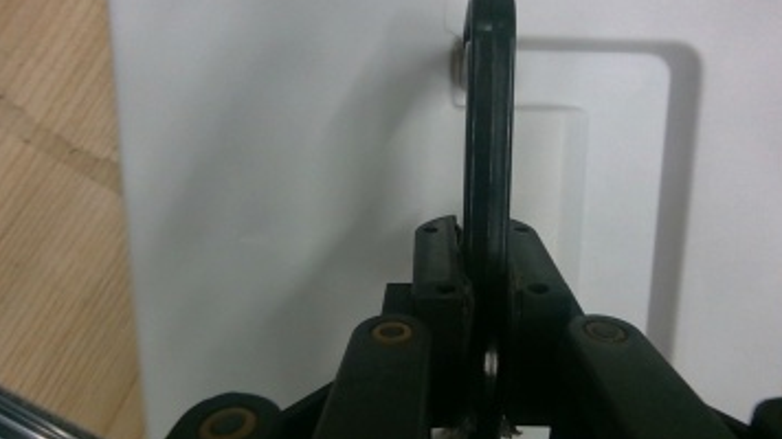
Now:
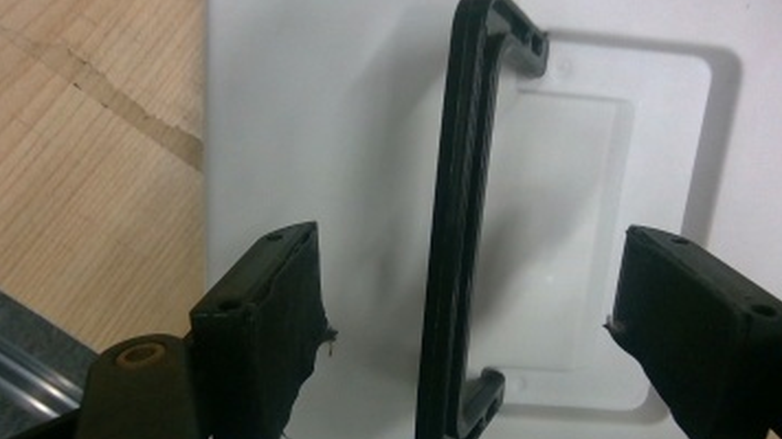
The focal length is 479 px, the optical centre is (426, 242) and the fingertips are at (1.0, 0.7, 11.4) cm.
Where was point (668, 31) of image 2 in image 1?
[618, 30]
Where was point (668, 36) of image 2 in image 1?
[618, 35]
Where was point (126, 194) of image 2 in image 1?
[58, 234]
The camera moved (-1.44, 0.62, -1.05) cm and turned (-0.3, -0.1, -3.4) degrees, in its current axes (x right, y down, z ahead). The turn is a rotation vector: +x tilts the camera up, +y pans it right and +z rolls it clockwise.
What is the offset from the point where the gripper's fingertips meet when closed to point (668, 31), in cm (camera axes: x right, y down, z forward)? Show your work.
In image 1: (618, 30)
Lens distortion: small
Corrected for the turn = (618, 30) rotated by (0.3, 0.1, 3.4) degrees = (632, 39)
Shift in x = 632 - 668 = -36 px
Pixels from centre = 632 - 426 = 206 px
Depth = (focal length * move right - pixels from centre * move ahead) / shift = (479 * (-1.44) - 206 * (-1.05)) / (-36) = (-689.76 - (-216.3)) / (-36) = -473.46 / (-36) = 13.2 cm
Right of the camera: about 6.8 cm
Down from the camera: about -5.9 cm
Offset = (right, down, depth) - fingertips = (6.8, -5.9, 13.2) - (1.0, 0.7, 11.4) = (5.8, -6.6, 1.8) cm
Is that point where the fingertips would close? no
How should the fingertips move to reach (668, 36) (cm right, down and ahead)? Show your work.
In image 1: (618, 35)
Lens distortion: small
Corrected for the turn = (618, 35) rotated by (0.3, 0.1, 3.4) degrees = (631, 44)
Shift in x = 631 - 668 = -37 px
Pixels from centre = 631 - 426 = 205 px
Depth = (focal length * move right - pixels from centre * move ahead) / shift = (479 * (-1.44) - 205 * (-1.05)) / (-37) = (-689.76 - (-215.25)) / (-37) = -474.51 / (-37) = 12.8 cm
Right of the camera: about 6.6 cm
Down from the camera: about -5.6 cm
Offset = (right, down, depth) - fingertips = (6.6, -5.6, 12.8) - (1.0, 0.7, 11.4) = (5.6, -6.3, 1.4) cm
Is that point where the fingertips would close? no
